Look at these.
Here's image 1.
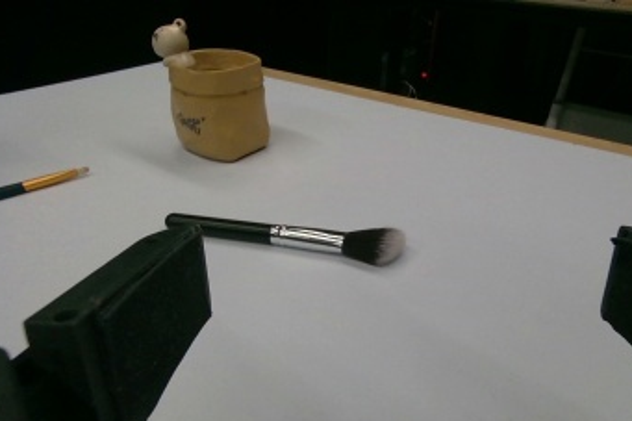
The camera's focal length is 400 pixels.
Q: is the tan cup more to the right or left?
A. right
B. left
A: B. left
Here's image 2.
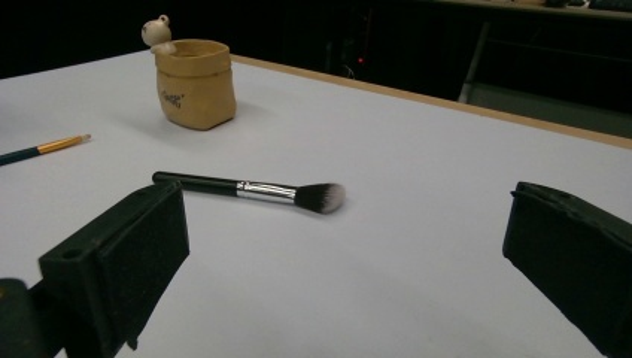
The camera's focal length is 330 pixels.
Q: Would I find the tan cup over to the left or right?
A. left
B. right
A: A. left
